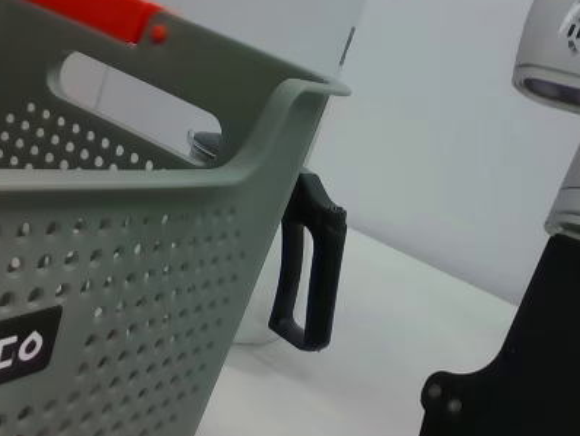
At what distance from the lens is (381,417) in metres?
0.547

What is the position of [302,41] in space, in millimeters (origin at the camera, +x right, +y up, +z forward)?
(12, 174, 870)

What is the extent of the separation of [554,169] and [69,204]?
0.725 m

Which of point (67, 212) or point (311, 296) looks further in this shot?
point (311, 296)

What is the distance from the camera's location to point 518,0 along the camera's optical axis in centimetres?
89.4

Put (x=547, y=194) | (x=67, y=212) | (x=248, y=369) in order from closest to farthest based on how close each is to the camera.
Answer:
1. (x=67, y=212)
2. (x=248, y=369)
3. (x=547, y=194)

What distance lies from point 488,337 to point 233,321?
17.32 inches

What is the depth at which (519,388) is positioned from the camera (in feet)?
1.067

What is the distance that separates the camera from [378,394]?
1.902 feet

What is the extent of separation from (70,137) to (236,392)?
17.3 cm

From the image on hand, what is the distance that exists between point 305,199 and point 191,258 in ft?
0.734

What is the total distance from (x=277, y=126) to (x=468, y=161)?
2.126 ft

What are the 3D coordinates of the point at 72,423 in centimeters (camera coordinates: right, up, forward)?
(-7.2, -6.8, 29.9)

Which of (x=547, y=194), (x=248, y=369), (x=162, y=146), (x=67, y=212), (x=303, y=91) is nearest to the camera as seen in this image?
(x=67, y=212)

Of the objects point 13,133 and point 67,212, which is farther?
point 13,133

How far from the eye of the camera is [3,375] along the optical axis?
0.259 m

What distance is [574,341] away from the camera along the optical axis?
31.8cm

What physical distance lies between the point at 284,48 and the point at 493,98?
0.231 meters

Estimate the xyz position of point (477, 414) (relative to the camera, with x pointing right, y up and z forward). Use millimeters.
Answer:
(70, -73, 332)

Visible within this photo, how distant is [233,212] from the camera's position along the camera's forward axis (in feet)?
1.086

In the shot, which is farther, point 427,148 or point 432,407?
point 427,148

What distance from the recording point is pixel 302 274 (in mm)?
622

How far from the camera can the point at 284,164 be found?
34.4cm
